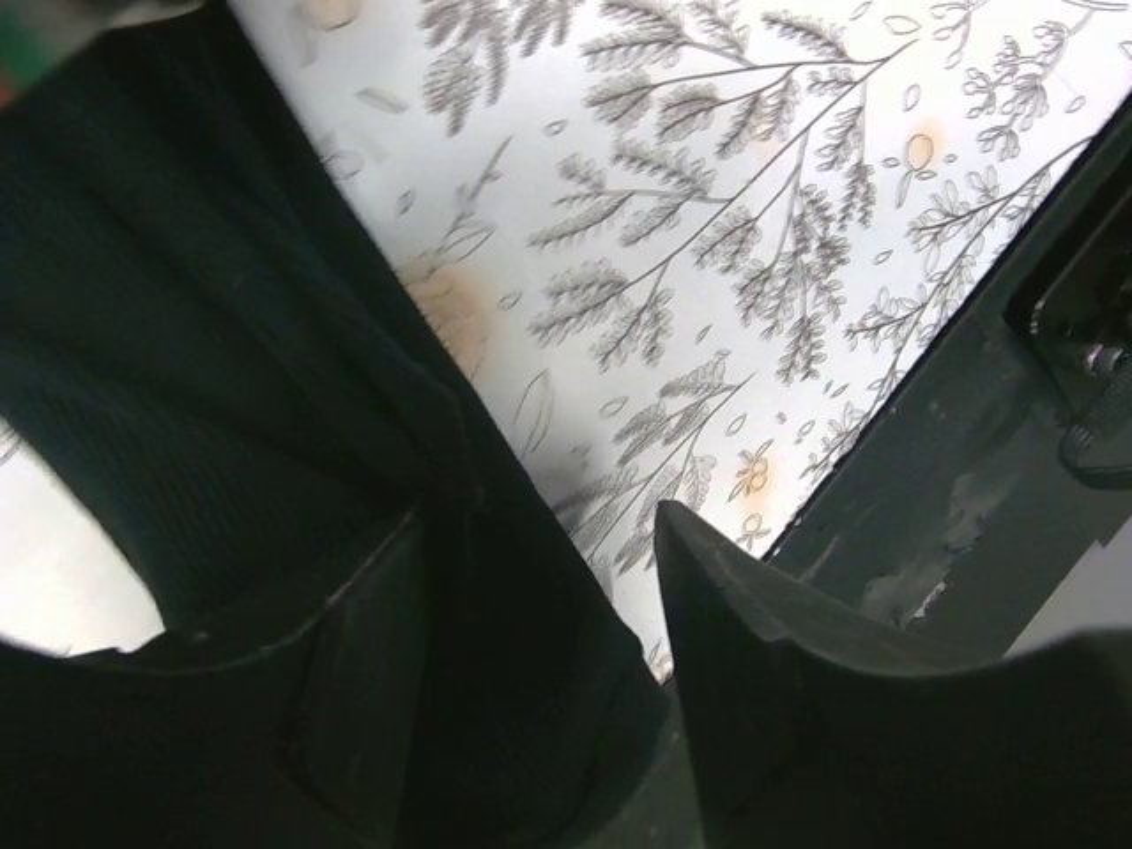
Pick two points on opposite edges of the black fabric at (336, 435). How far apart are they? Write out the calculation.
Physical size ~ 7.6 cm
Edges: (134, 567), (452, 360)
Apparent size = sqrt((452 - 134)**2 + (567 - 360)**2) = 379 px
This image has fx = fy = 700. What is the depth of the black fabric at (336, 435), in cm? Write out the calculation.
Distance from the camera = focal length * physical size / apparent size = 700 * 7.6 / 379 = 14.0 cm
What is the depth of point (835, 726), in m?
0.057
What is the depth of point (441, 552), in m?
0.156
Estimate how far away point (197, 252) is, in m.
0.125
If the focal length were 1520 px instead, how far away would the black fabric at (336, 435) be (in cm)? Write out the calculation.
Distance from the camera = focal length * physical size / apparent size = 1520 * 7.6 / 379 = 30.5 cm
